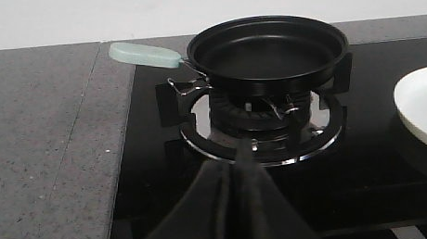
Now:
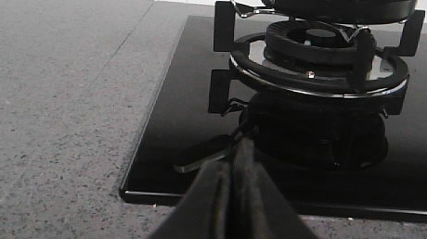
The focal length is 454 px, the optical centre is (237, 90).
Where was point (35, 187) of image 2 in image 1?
out of view
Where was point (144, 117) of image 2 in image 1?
[105, 231]
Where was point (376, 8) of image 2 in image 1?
[300, 86]
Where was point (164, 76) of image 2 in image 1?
[119, 164]
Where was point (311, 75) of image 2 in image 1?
[254, 144]
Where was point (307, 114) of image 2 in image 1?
hidden
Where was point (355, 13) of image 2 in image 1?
[282, 93]
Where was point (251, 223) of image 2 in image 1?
on the gripper
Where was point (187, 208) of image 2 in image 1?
on the gripper
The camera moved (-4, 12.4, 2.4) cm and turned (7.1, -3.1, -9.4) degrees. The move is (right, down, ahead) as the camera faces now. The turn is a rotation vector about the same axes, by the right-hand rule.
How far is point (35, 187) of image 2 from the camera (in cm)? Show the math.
Match in image 1: out of view, so can't triangulate
Depth by eye ≈ 25.4 cm
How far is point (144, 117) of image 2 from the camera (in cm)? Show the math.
Match in image 1: (105, 231)
Lens distortion: small
Without the rotation = (105, 231) rotated by (-7.1, 3.1, 9.4) degrees = (100, 270)
Parallax in y = 270 - 117 = 153 px
Pixels from centre = 270 - 90 = 180 px
Depth = (focal length · move down - pixels from centre · move ahead) / parallax = (454 · 12.4 - 180 · 2.4) / 153 = (5629.6 - 432) / 153 = 5197.6 / 153 = 34.0 cm
